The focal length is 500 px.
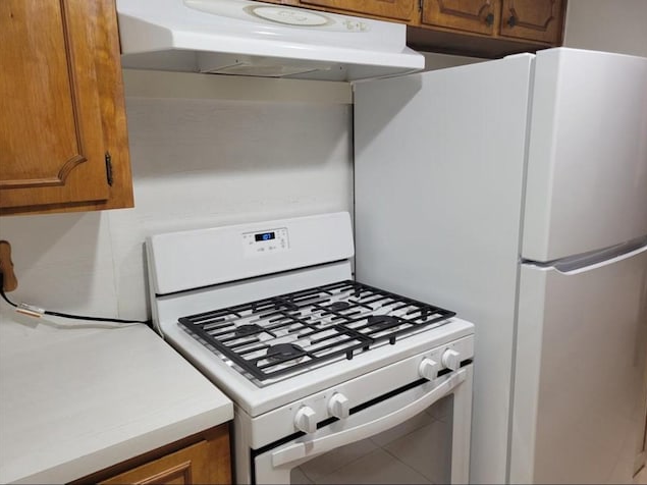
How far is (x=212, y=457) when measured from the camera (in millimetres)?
1027

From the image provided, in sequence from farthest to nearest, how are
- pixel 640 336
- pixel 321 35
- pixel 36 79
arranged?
1. pixel 640 336
2. pixel 321 35
3. pixel 36 79

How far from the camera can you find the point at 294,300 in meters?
1.53

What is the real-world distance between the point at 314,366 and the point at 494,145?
0.73 meters

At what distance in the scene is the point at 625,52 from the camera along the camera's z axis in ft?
6.07

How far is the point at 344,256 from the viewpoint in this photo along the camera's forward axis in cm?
171

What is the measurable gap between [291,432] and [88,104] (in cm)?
79

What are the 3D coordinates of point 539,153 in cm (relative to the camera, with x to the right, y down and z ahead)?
(52, -22, 120)

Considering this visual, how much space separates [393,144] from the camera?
5.23 feet

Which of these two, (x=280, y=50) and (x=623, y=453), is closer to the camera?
(x=280, y=50)

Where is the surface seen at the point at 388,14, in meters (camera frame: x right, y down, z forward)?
(0.18, -0.63, 1.38)

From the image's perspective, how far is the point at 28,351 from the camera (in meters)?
1.26

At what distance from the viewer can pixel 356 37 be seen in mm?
1268

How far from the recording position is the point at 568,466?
146 centimetres

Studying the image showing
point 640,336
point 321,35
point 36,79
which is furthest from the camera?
point 640,336

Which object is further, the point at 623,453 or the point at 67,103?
the point at 623,453

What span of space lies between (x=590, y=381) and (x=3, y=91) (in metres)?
1.62

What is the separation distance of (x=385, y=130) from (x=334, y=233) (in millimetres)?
380

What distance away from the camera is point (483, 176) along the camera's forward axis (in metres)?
1.34

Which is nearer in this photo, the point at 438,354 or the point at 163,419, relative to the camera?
the point at 163,419

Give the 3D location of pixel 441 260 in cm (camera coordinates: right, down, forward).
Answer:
(36, 5, 149)

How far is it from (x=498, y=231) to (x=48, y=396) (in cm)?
113

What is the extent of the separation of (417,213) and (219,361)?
760mm
